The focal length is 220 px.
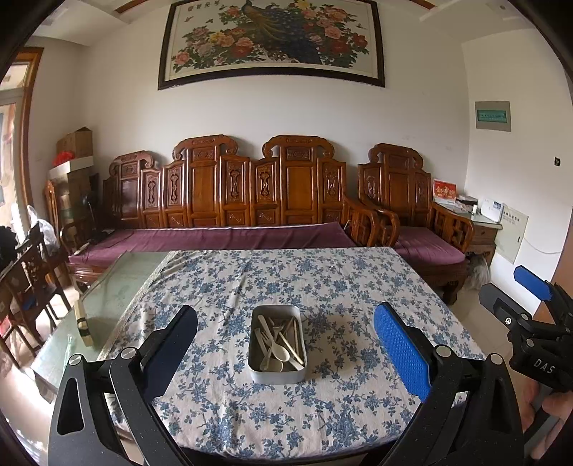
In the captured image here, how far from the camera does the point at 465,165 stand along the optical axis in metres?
1.547

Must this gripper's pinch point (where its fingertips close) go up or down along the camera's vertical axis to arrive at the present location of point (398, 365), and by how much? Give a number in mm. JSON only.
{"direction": "down", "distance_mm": 19}

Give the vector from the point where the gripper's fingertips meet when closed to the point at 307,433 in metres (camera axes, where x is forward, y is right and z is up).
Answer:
(0.165, 0.039, -0.316)

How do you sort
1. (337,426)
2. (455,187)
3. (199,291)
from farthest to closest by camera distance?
(455,187)
(199,291)
(337,426)

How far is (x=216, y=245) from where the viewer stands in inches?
50.03

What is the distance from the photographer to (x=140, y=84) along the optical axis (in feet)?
3.890

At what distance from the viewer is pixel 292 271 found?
32.34 inches

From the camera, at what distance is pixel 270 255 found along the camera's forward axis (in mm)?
931

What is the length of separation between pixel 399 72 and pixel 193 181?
193.3cm

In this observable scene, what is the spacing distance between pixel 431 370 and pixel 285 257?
2.829 feet

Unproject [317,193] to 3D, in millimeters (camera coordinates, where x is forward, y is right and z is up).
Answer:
(1562, 229, 365)

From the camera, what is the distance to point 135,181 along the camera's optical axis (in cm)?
147.7

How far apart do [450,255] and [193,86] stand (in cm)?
219.1

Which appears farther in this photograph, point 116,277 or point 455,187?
point 455,187

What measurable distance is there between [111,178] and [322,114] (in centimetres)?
186.2

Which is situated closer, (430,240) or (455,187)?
(430,240)

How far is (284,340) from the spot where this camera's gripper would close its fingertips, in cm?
41.0

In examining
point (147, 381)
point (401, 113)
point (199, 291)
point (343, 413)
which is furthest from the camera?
point (401, 113)

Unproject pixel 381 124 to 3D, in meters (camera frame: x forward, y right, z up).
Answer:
(1.452, 0.759, 0.949)

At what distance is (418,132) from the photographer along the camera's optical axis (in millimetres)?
1459

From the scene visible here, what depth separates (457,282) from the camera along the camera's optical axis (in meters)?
1.188

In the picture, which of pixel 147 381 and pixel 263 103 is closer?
pixel 147 381

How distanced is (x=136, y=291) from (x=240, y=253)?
46.7cm

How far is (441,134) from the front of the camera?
4.754 ft

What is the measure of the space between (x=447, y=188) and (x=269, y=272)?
1.786 meters

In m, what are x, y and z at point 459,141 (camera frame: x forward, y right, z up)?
(1.457, 1.676, 0.995)

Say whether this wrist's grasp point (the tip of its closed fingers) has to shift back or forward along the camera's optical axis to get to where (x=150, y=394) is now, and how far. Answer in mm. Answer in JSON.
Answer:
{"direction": "back", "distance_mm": 74}
